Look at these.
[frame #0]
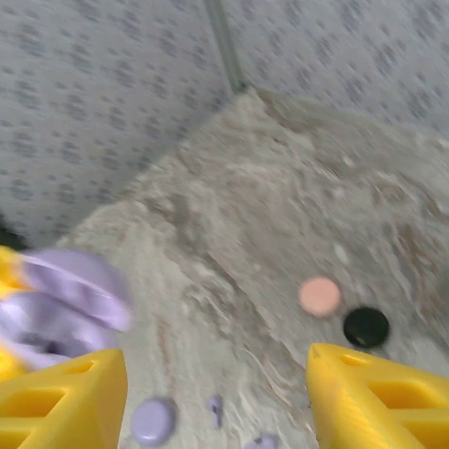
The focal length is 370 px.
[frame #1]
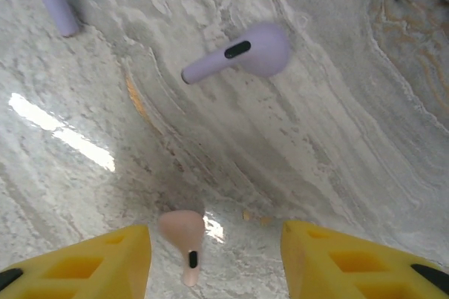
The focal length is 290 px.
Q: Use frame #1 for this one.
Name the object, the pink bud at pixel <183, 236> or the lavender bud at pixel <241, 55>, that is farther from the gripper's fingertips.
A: The lavender bud
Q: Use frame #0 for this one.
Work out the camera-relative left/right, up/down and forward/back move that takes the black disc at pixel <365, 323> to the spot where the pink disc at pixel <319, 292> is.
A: 38mm to the left, 26mm up and 42mm forward
